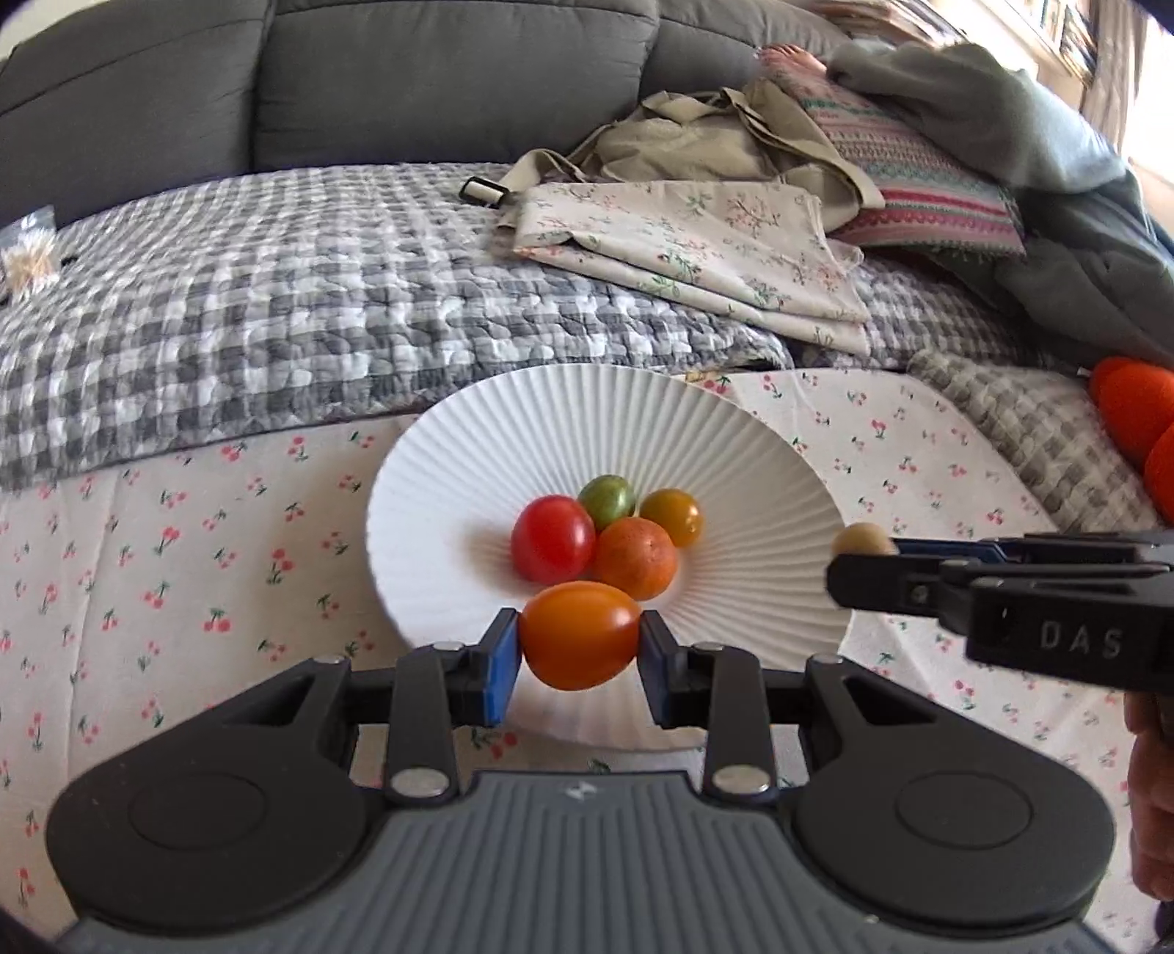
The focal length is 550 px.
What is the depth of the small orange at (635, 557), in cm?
23.7
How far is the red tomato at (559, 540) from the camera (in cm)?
23.0
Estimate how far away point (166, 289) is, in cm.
28.1
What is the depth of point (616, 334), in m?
0.354
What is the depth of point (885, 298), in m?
0.466
